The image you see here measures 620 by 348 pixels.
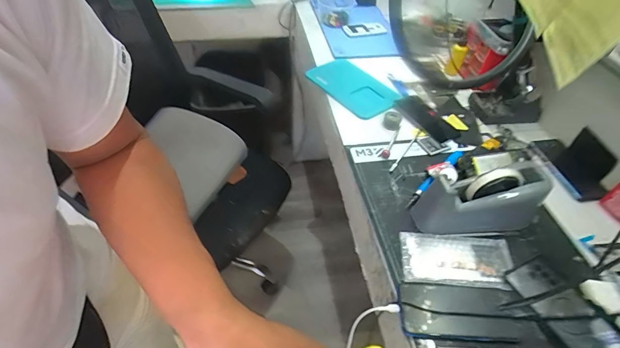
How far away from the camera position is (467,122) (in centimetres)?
79.6

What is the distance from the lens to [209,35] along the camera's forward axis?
1219 mm

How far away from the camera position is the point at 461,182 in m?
0.59

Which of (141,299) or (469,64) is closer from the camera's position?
(141,299)

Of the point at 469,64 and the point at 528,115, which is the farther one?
the point at 469,64

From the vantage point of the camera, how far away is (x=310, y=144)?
1464mm

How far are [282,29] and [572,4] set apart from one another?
921 mm

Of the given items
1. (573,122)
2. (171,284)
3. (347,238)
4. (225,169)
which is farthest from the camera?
(347,238)

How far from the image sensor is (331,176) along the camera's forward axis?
161.1 centimetres

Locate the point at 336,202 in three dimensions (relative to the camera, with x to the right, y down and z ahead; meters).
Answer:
(0.118, 0.130, 1.586)

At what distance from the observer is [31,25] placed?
0.643ft

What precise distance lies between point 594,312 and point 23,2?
70.3 cm

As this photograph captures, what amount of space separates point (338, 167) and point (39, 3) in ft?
2.07

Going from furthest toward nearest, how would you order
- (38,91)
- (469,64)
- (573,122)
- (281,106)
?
(281,106) > (469,64) > (573,122) > (38,91)

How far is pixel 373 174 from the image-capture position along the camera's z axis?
67.7 centimetres

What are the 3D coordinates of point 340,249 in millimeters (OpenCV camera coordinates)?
(124, 314, 1439)

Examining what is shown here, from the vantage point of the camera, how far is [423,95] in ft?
2.73

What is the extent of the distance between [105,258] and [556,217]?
73.8 centimetres

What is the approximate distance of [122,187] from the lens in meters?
0.34

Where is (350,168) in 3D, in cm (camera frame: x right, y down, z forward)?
(8.2, -1.1, 69.9)

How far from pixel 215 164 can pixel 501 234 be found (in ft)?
2.37

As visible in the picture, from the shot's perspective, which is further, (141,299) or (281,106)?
(281,106)

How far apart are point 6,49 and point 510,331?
60.7 centimetres
